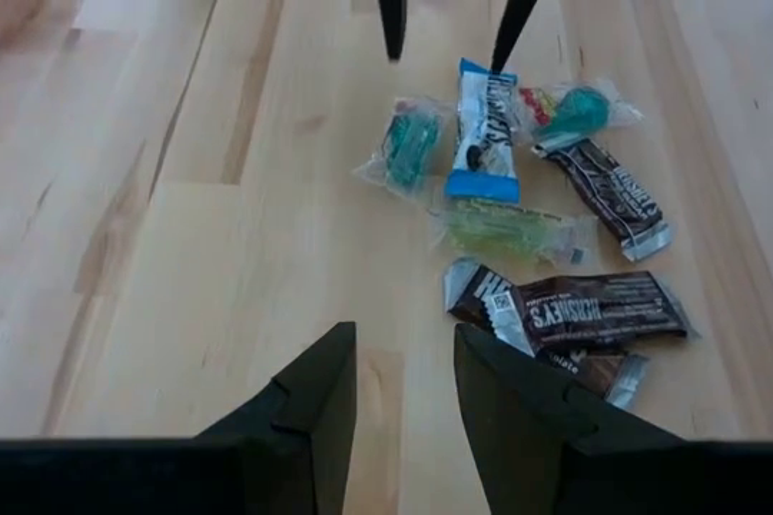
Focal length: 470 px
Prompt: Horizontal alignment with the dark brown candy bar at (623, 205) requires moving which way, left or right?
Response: right

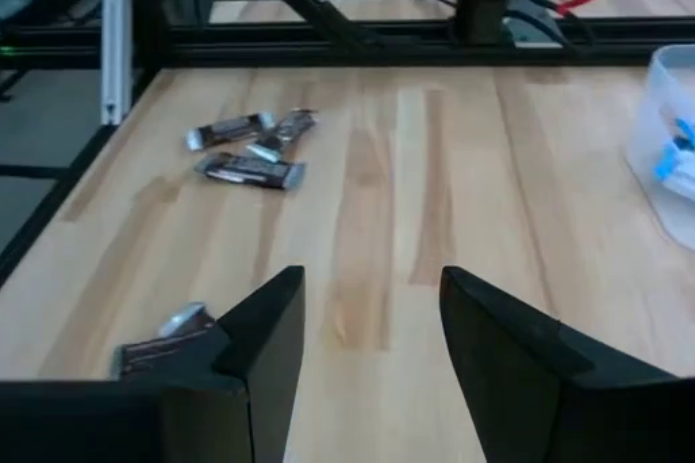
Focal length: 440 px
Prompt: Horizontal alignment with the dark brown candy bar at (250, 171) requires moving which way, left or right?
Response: left

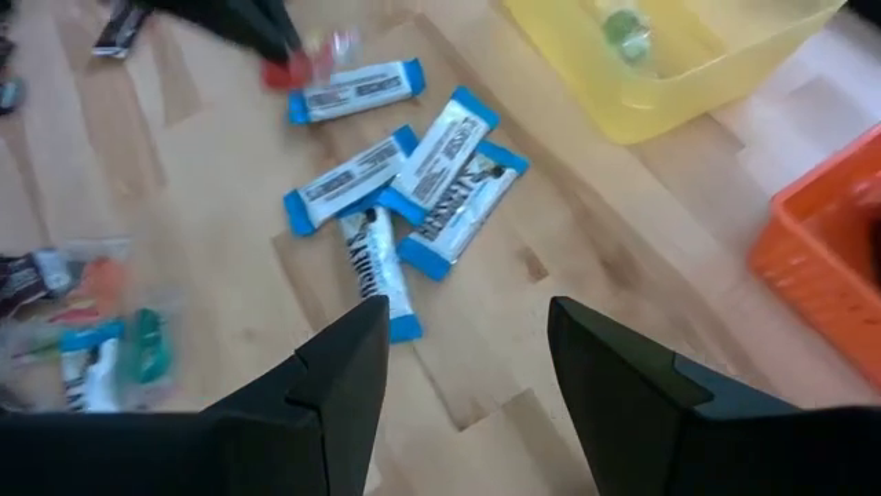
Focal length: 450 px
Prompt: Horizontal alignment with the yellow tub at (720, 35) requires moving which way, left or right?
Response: right

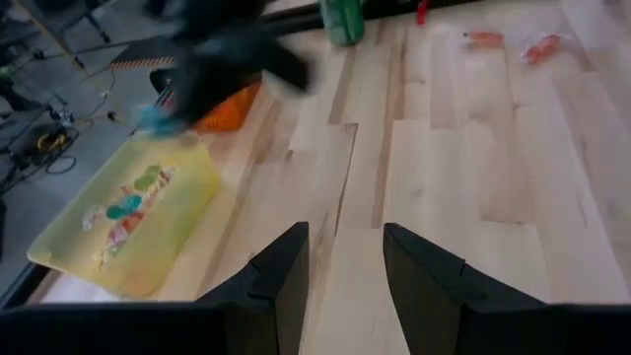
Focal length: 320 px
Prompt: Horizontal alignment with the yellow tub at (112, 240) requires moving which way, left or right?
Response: left

